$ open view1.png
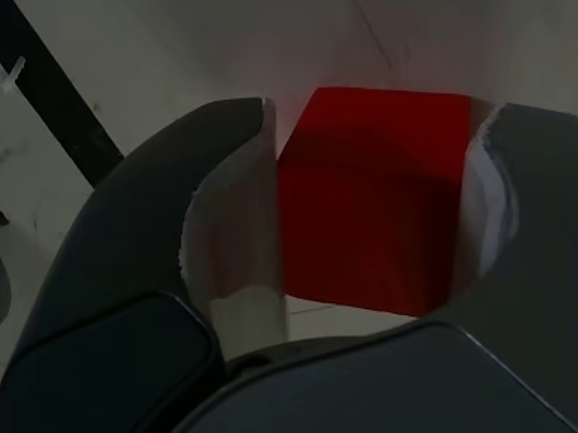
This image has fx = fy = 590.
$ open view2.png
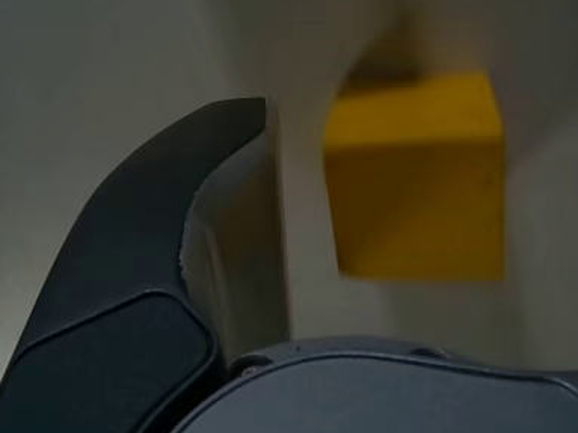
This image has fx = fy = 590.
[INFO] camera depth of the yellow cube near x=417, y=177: 132 mm
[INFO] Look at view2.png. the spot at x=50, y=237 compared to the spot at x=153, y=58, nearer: the spot at x=153, y=58
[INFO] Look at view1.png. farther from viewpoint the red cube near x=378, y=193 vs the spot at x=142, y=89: the spot at x=142, y=89
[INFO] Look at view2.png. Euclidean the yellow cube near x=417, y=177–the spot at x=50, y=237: 151 mm
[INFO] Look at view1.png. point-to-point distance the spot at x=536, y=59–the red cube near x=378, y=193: 56 mm
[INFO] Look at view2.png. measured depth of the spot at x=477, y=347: 214 mm
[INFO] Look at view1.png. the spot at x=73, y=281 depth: 75 mm
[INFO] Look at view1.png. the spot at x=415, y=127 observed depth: 133 mm
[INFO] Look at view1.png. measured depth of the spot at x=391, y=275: 123 mm
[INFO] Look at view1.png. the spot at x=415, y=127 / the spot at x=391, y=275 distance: 35 mm
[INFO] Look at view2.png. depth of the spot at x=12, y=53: 182 mm
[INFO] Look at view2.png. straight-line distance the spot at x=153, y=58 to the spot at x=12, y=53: 48 mm
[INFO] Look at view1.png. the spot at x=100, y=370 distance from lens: 66 mm
